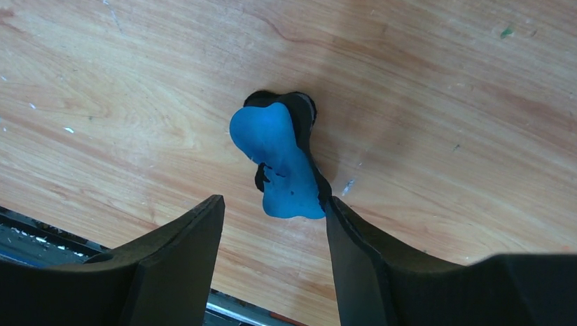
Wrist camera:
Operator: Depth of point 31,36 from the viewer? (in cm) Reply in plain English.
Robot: The z-distance from the camera to point 31,36 is 16.7 centimetres.
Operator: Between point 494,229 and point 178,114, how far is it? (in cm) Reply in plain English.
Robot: The segment joining point 178,114 and point 494,229 has a length of 19.7 centimetres.
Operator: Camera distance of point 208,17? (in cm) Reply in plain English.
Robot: The distance between the lens and point 208,17 is 13.9 centimetres.
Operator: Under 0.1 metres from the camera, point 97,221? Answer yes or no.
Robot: No
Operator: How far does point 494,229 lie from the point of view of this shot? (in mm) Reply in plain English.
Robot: Point 494,229 appears at a camera distance of 175 millimetres.
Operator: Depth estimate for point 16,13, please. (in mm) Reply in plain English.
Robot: The range from the camera to point 16,13 is 160 millimetres.
